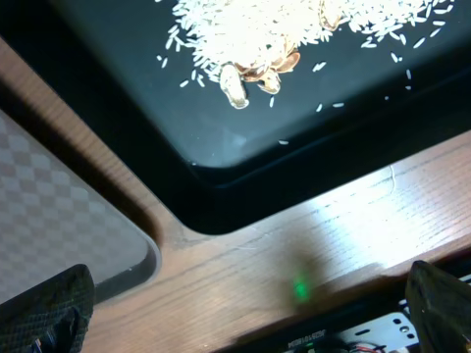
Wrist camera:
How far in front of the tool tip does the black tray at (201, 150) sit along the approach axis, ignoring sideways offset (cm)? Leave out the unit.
13.6

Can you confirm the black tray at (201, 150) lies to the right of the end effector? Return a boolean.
False

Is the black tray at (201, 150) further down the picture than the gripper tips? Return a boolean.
False

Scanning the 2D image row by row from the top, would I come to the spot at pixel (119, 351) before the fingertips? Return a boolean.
False

